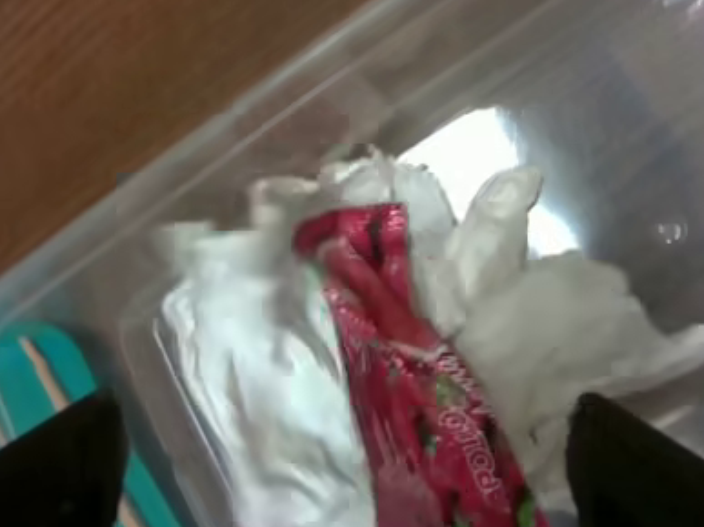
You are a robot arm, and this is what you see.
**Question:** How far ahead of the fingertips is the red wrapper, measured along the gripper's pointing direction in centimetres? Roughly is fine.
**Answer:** 6 cm

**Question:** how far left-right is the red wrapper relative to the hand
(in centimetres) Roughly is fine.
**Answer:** Right by 3 cm

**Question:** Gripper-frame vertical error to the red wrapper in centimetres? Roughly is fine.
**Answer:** Down by 9 cm

